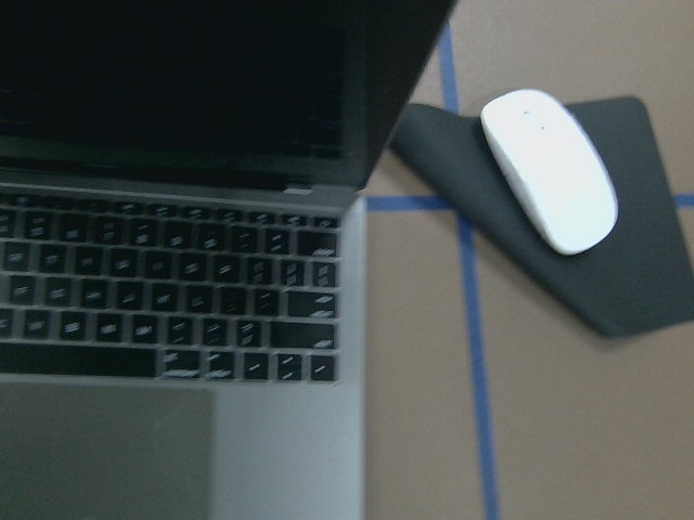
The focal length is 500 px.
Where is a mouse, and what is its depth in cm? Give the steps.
Pixel: (550, 163)
Edge pixels: (507, 93), (597, 242)
Size in pixels = √((597 − 507)² + (242 − 93)²) = 174 px
True size ≈ 11.5 cm
Distance = focal length × true size ÷ size in pixels = 500 × 11.5 ÷ 174 = 33.0 cm
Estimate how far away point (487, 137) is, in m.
0.331
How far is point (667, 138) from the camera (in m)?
0.354
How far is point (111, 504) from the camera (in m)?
0.275
